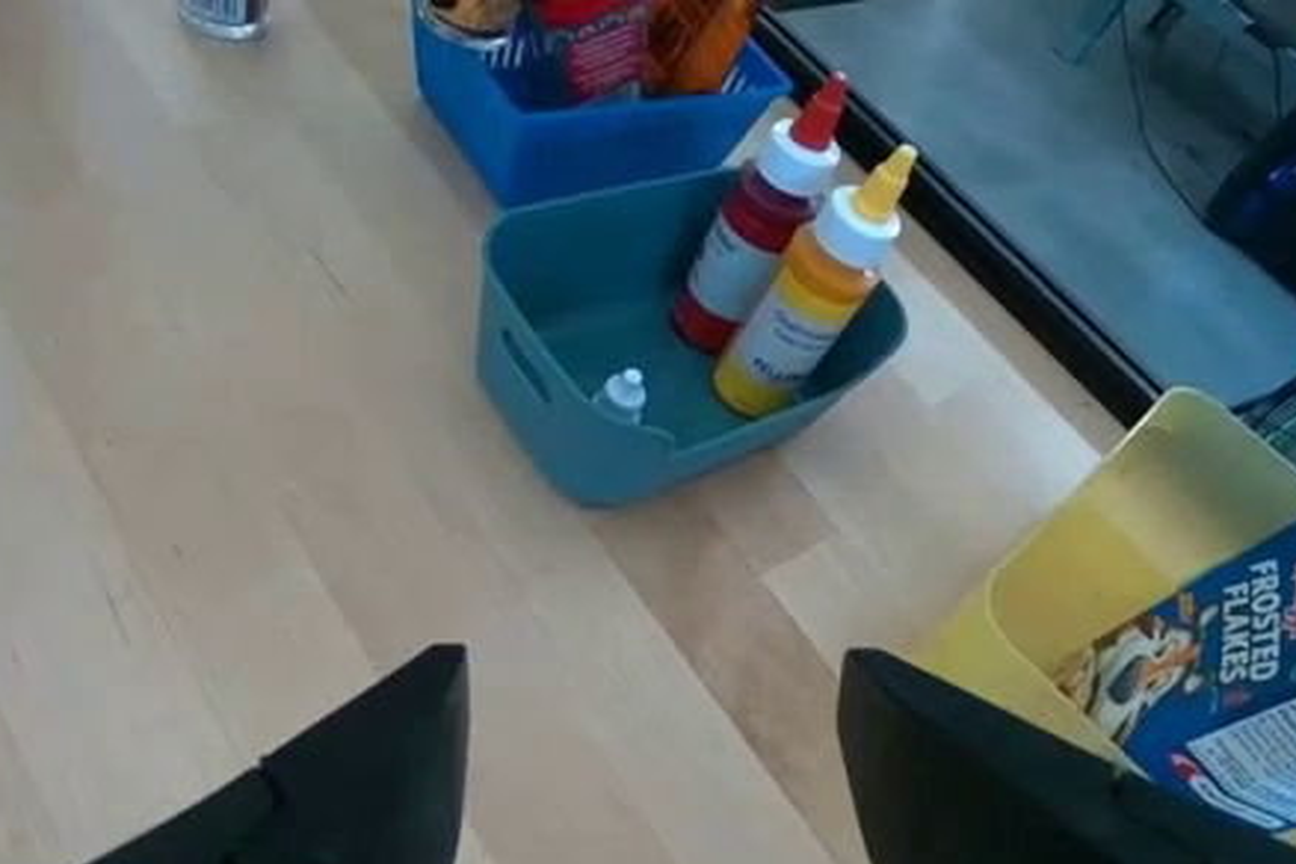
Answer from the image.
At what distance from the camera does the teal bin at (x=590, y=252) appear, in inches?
14.6 inches
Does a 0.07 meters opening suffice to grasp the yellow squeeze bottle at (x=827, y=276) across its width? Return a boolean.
True
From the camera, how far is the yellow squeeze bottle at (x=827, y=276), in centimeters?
33.8 centimeters
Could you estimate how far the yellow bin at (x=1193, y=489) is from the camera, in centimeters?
39.6 centimeters
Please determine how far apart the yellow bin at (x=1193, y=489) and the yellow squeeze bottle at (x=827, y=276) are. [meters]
0.192 meters
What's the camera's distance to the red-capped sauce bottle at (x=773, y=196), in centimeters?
35.1 centimeters
